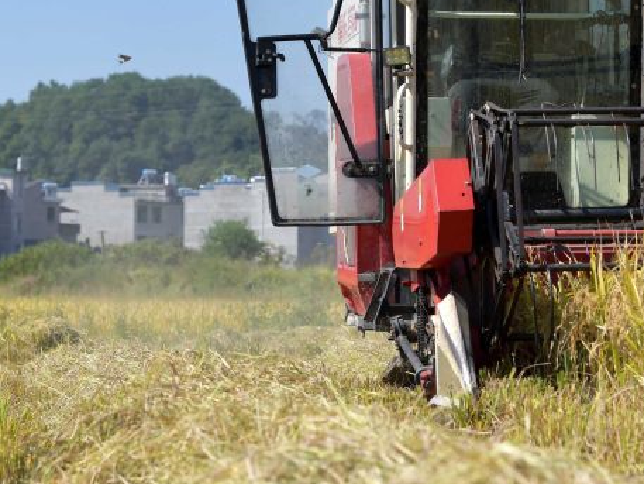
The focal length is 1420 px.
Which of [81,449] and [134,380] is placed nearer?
[81,449]

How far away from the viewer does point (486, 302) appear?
635 cm

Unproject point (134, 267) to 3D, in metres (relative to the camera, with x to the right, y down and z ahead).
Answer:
(-4.87, 0.65, 37.15)

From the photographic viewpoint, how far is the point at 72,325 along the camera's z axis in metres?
14.4

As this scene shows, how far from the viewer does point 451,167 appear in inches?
243

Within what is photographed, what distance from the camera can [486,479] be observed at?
276 centimetres

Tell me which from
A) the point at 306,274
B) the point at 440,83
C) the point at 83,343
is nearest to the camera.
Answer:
the point at 440,83

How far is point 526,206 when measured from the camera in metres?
7.02

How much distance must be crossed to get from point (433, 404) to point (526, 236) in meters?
0.81

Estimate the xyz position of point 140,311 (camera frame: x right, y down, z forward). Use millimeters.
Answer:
(-2304, 873, 18153)

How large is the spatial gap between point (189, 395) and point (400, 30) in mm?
2789

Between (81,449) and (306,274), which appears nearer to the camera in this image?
(81,449)

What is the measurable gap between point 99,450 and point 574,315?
86.7 inches

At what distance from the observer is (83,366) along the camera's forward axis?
8342mm

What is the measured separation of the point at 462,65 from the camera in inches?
283

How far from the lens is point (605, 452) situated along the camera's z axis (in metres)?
4.38

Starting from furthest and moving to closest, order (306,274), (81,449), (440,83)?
1. (306,274)
2. (440,83)
3. (81,449)

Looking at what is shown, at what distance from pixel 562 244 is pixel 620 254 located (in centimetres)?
52

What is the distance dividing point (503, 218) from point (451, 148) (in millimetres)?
1530

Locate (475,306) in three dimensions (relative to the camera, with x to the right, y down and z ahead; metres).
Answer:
(0.69, 0.29, 6.35)

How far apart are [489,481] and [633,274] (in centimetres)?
291

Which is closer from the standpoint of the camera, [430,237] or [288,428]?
[288,428]

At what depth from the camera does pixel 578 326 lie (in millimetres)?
5760
